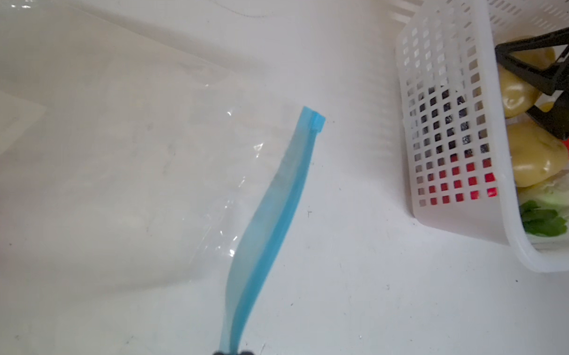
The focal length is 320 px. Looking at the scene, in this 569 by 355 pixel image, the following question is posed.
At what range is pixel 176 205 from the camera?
216 mm

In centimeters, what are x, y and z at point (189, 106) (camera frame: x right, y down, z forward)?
(-7.4, -5.0, 23.4)

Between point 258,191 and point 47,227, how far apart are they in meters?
0.15

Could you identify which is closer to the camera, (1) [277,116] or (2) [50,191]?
(2) [50,191]

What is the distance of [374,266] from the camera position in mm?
308

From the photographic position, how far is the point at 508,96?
0.40 m

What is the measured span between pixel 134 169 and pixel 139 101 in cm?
4.7

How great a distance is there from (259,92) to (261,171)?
0.210 feet

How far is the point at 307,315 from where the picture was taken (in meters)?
0.26

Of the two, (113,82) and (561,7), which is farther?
(561,7)

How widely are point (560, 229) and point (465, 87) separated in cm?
14.6

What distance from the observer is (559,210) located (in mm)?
397

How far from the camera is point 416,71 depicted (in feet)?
1.11

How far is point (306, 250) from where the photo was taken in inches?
10.63

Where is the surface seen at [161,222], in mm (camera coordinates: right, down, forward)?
(-87, 30, 208)

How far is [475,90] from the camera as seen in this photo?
0.27 metres

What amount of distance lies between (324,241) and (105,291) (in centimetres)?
17.8

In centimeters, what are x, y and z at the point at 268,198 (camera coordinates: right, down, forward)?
(-1.5, 1.6, 25.8)

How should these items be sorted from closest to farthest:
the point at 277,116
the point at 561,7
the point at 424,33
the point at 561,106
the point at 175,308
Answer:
1. the point at 175,308
2. the point at 277,116
3. the point at 424,33
4. the point at 561,106
5. the point at 561,7

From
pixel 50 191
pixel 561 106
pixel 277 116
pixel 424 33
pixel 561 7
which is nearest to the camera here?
pixel 50 191

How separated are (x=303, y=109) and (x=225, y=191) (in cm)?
10.6

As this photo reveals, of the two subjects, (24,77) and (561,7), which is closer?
(24,77)

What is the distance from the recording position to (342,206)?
29.9 cm
